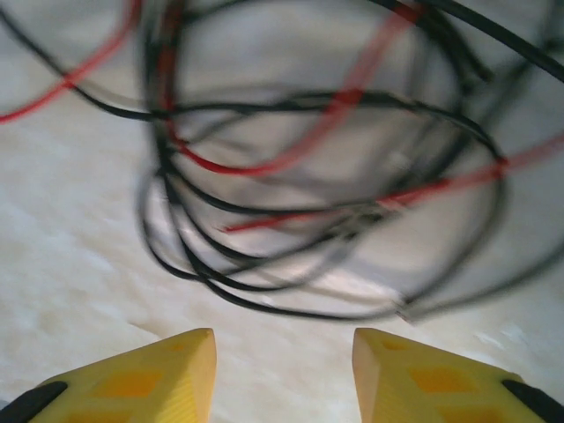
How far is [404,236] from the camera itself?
0.442 ft

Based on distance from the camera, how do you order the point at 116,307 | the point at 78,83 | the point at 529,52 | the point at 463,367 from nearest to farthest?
the point at 463,367
the point at 529,52
the point at 78,83
the point at 116,307

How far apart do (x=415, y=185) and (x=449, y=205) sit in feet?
0.050

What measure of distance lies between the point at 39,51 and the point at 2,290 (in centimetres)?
12.3

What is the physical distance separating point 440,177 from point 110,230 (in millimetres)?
141

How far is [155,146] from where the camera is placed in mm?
142

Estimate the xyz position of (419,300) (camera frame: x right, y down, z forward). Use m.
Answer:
(0.056, 0.034, 0.140)

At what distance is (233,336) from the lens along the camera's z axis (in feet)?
0.529

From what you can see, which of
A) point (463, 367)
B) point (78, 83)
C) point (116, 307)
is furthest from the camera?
point (116, 307)

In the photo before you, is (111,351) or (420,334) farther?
(111,351)

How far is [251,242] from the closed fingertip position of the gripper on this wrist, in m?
0.060

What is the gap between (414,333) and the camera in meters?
0.144

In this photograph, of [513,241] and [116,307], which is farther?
[116,307]

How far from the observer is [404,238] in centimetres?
13.5

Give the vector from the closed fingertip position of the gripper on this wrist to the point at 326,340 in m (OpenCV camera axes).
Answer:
(0.019, 0.020, 0.060)

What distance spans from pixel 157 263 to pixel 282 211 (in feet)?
0.213

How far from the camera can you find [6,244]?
172 mm

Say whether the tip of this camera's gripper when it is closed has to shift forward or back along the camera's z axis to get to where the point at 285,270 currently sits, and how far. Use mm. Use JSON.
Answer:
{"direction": "forward", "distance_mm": 54}

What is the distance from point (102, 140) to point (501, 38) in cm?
15.4

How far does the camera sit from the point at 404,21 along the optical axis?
0.116 meters

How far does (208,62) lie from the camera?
131mm

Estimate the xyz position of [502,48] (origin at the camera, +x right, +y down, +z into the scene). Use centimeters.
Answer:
(7.2, -5.5, 11.2)

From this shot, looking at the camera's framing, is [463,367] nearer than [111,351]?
Yes

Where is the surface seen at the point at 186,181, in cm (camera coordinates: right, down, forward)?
(-4.0, -1.4, 14.4)

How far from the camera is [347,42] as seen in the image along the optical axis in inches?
4.75

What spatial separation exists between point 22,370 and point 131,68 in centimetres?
17.9

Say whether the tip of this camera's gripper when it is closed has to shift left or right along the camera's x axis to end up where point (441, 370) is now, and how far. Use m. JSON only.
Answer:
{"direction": "right", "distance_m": 0.032}
